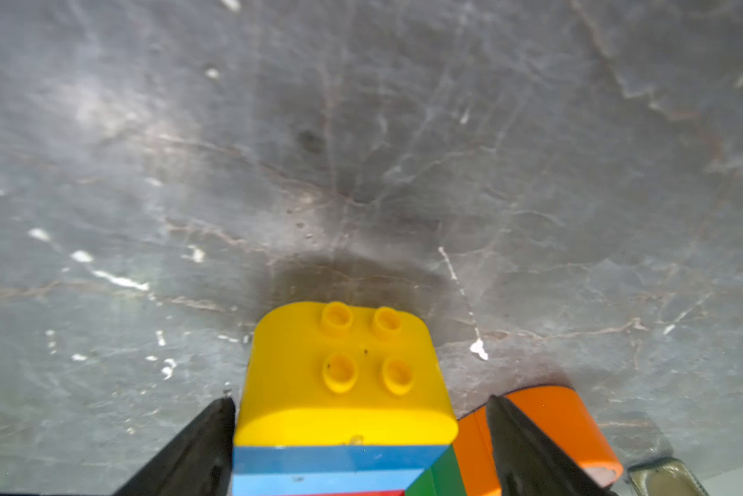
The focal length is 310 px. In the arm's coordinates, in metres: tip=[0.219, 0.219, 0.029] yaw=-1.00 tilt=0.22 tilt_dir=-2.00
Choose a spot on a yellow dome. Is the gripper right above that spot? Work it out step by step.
Yellow dome: pixel (343, 370)
Where the gripper would land: (365, 415)
Gap right in the image: about -0.006 m
Gap up in the image: about 0.025 m
Image right, in the arm's axes = (cos(yaw), sin(yaw)) = (cos(-1.00), sin(-1.00)) = (0.540, -0.841)
Image up, in the arm's axes = (-sin(yaw), cos(yaw)) = (0.841, 0.540)
Move = gap right * image right + gap up * image up = -0.006 * (0.540, -0.841) + 0.025 * (0.841, 0.540) = (0.018, 0.019) m
Goal = tip + move = (0.219, 0.219) + (0.018, 0.019) = (0.237, 0.238) m
Length of the move = sqrt(0.018^2 + 0.019^2) = 0.026 m
Lined up (within 0.02 m)? 0.026 >= 0.02, so no
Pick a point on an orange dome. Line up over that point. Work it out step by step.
Orange dome: pixel (559, 421)
Where the gripper would land: (365, 415)
Gap right in the image: about 0.090 m
Gap up in the image: about -0.047 m
Image right, in the arm's axes = (cos(yaw), sin(yaw)) = (cos(-1.00), sin(-1.00)) = (0.540, -0.841)
Image up, in the arm's axes = (-sin(yaw), cos(yaw)) = (0.841, 0.540)
Move = gap right * image right + gap up * image up = 0.090 * (0.540, -0.841) + (-0.047) * (0.841, 0.540) = (0.009, -0.101) m
Goal = tip + move = (0.219, 0.219) + (0.009, -0.101) = (0.228, 0.118) m
Length of the move = sqrt(0.009^2 + (-0.101)^2) = 0.101 m
Lined up already (within 0.02 m)? 0.101 >= 0.02, so no
